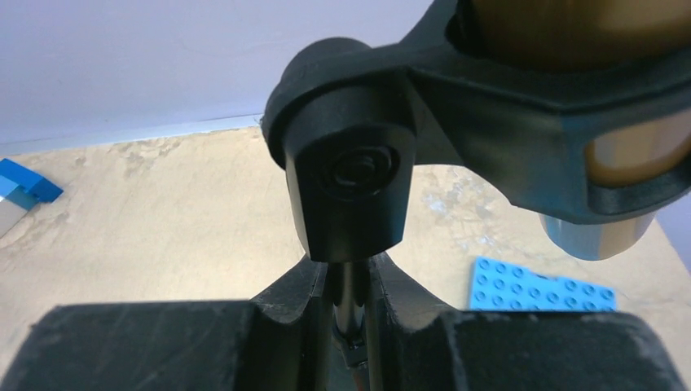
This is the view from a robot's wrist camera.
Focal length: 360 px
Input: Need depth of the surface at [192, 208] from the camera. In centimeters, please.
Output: About 40.3 cm.
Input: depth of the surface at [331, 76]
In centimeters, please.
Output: About 6.2 cm.
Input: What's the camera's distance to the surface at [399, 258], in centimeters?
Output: About 36.7 cm.
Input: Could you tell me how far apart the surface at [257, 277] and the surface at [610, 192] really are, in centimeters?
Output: About 33.8 cm.
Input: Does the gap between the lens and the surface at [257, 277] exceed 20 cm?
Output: Yes.
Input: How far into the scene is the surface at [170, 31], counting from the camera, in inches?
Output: About 14.9 in.
